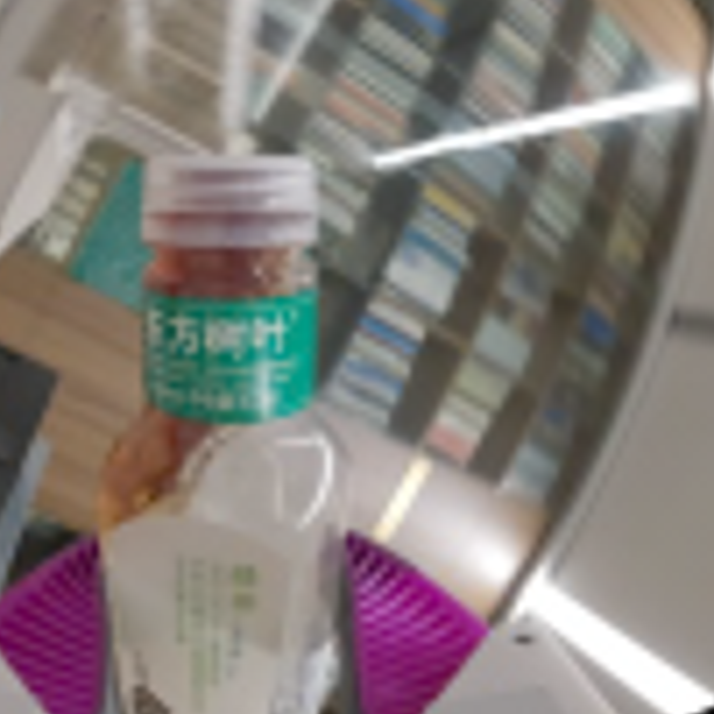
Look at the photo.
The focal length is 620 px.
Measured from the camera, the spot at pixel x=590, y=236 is 2.7 m away.
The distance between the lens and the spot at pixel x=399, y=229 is 2.2 m.
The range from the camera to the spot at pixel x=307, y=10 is 1.9 m.
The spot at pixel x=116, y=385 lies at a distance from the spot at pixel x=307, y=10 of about 1.5 m.
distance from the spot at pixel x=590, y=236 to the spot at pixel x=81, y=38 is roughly 2.6 m
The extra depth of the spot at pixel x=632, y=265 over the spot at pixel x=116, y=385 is 1.0 m.
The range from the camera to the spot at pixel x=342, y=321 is 2.2 m.
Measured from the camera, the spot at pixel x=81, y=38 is 0.4 m away.
